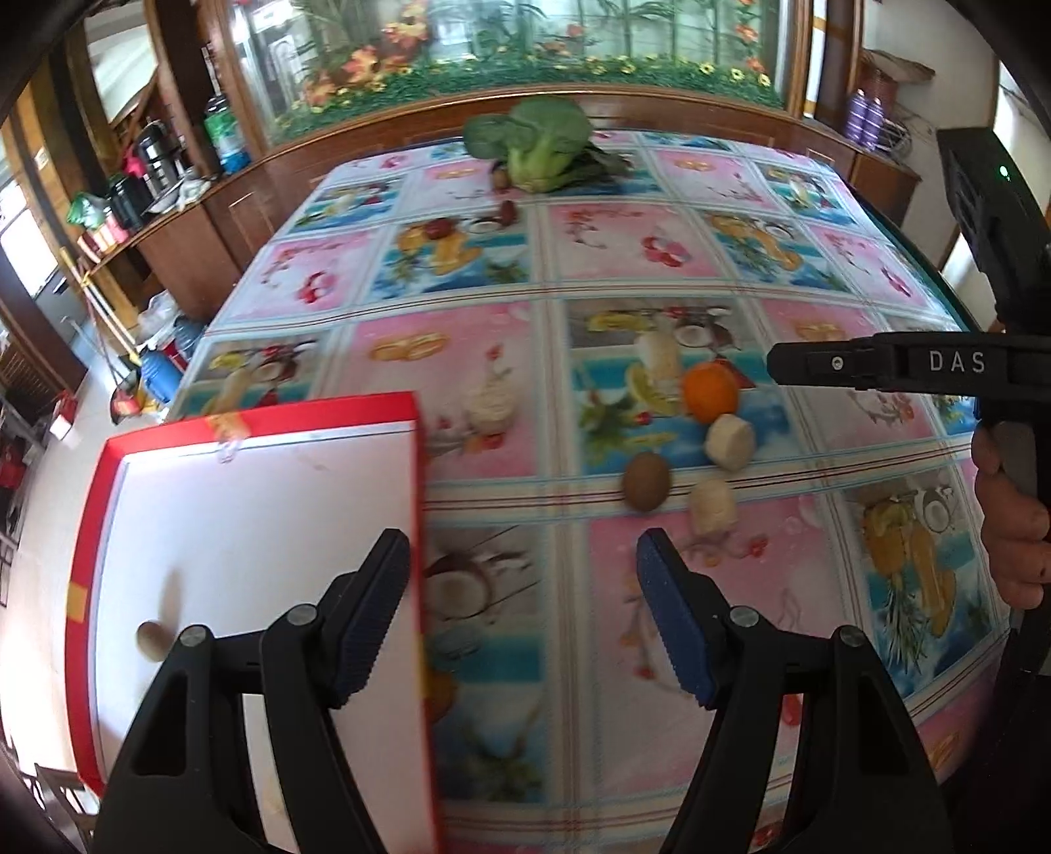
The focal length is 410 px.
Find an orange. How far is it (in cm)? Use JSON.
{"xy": [709, 387], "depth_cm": 18.0}
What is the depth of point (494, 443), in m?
0.20
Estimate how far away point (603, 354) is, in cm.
22.8
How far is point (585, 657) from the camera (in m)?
0.14
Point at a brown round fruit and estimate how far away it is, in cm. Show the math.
Pixel: (648, 475)
Opposite edges: (646, 451), (646, 512)
Size in pixels = 512 - 451 = 61 px
Physical size: about 2.6 cm
Depth = focal length * physical size / size in pixels = 410 * 2.6 / 61 = 17.5 cm
